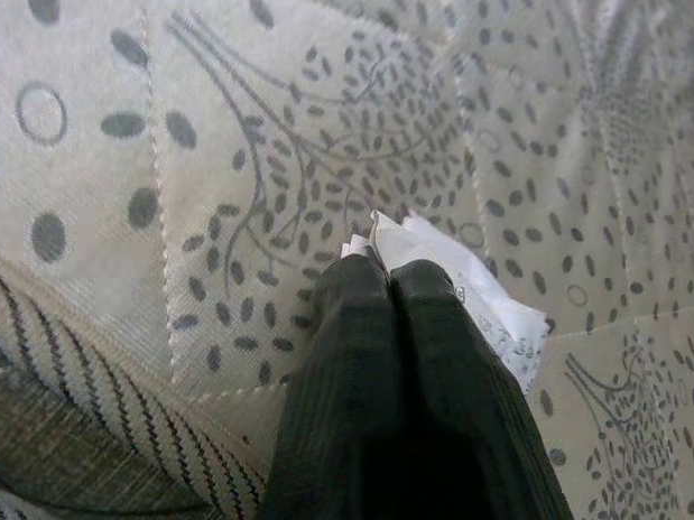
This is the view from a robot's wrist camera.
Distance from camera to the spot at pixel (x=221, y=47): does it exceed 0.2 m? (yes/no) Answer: No.
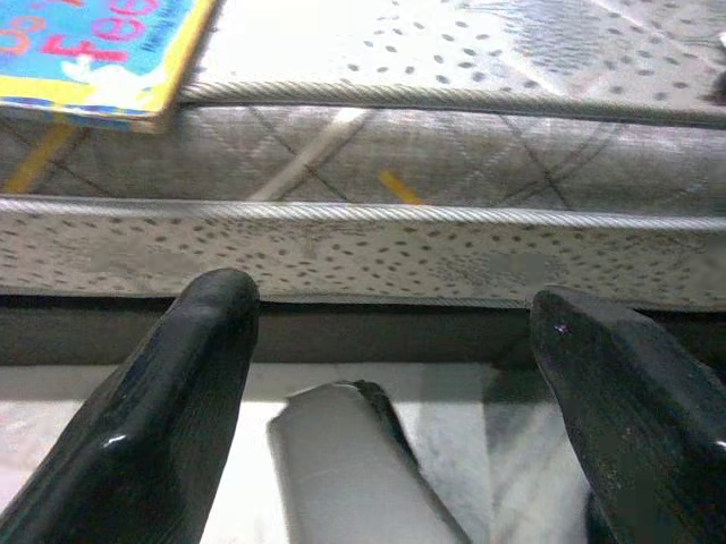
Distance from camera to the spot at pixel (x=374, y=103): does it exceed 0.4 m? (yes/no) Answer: No.
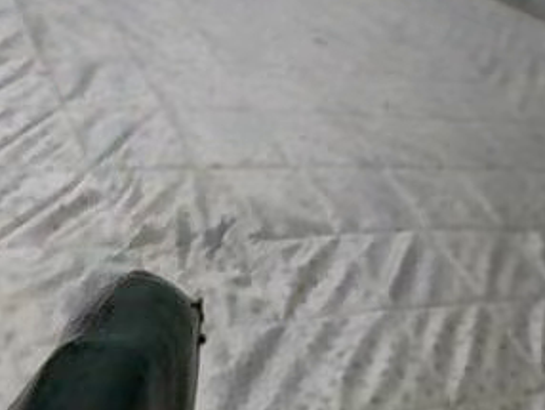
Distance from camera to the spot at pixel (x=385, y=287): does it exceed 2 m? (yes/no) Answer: No.
